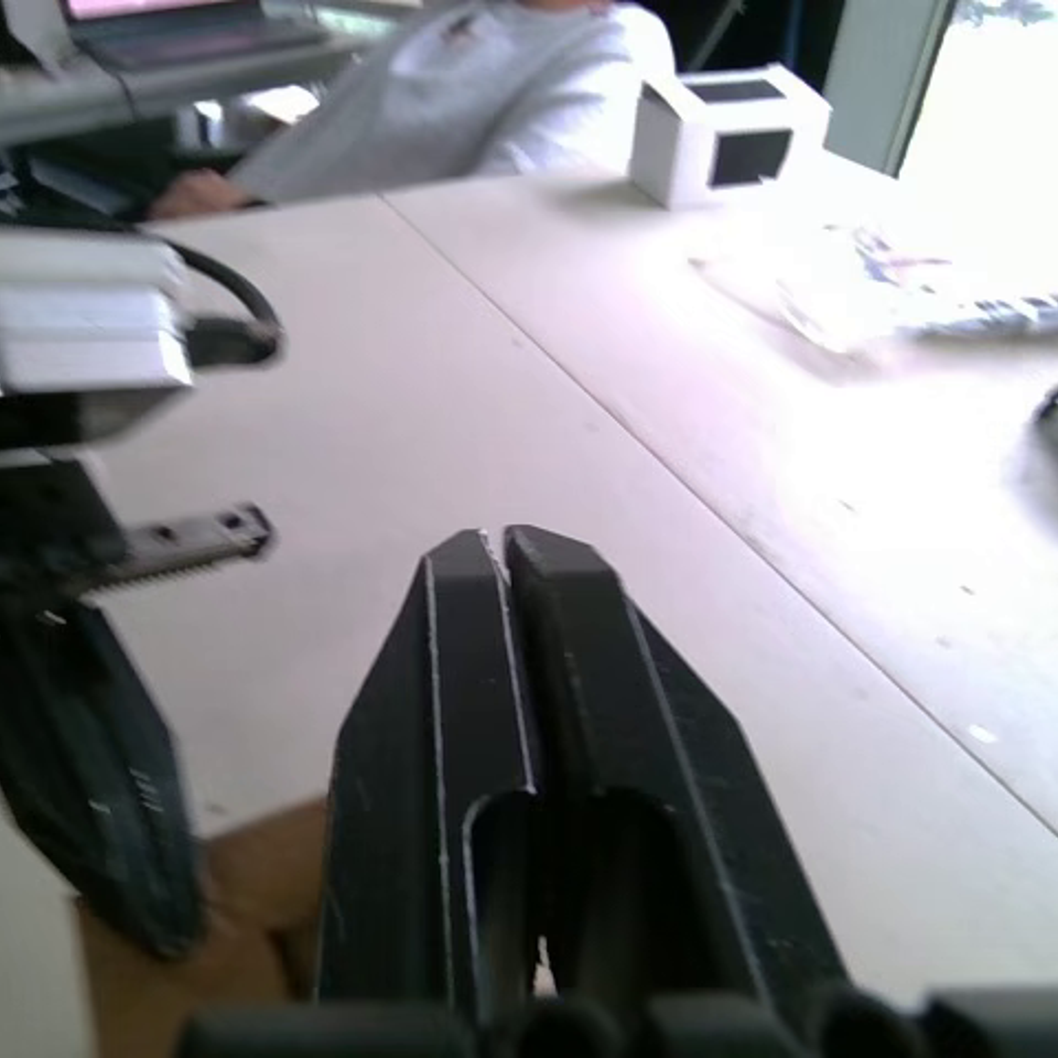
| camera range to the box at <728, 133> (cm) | 61 |
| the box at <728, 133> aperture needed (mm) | 94 |
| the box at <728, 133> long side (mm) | 139 |
